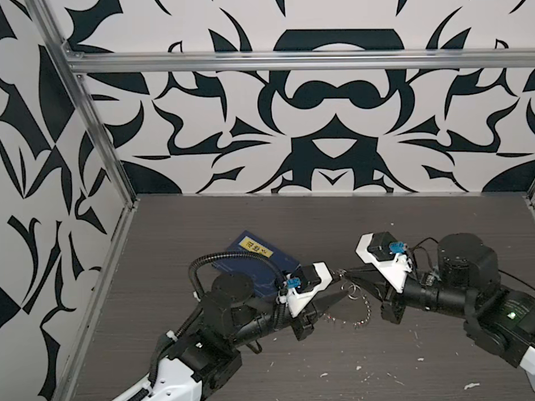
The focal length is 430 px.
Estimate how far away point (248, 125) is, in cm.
110.0
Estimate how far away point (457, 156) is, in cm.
118.1
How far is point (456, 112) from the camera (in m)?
1.08
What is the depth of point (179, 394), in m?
0.52
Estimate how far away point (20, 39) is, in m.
0.82
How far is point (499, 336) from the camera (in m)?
0.52
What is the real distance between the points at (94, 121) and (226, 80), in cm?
34.5
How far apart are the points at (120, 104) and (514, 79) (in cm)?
94.0
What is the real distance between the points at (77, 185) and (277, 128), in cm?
50.4
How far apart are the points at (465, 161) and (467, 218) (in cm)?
16.2
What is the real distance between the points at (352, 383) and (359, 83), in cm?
67.8
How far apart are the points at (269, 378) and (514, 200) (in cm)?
86.4
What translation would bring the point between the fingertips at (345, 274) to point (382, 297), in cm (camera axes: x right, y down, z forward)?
5.4, 3.1, -4.1
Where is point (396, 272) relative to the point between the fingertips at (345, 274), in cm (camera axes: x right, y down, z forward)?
6.9, -0.9, -6.8
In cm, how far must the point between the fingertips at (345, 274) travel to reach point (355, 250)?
10.6
